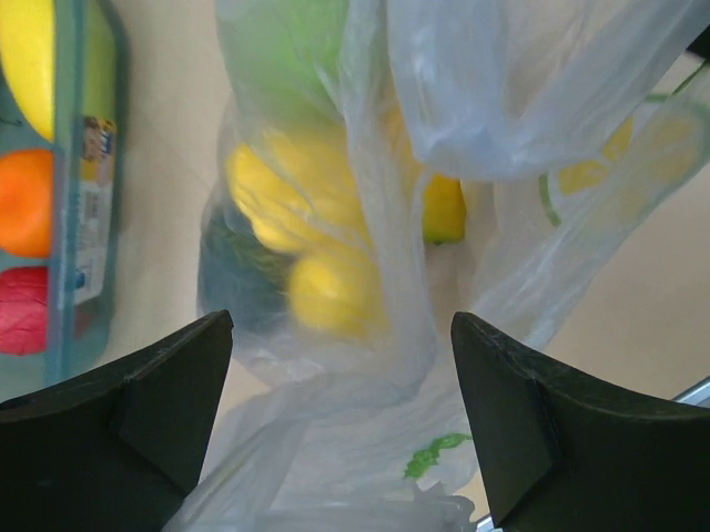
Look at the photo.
Query: Along the gripper's pointing direction, how far is the fingertip plane from the bag at (x=328, y=446)?
Result: Approx. 0.025m.
Query: L/R offset to the bag at (x=328, y=446) from the tips?
Result: For the bag at (x=328, y=446): 0.017m left.
Query: Give me the fingertip distance to the fruit at (x=26, y=171).
Result: 0.255m in a straight line.
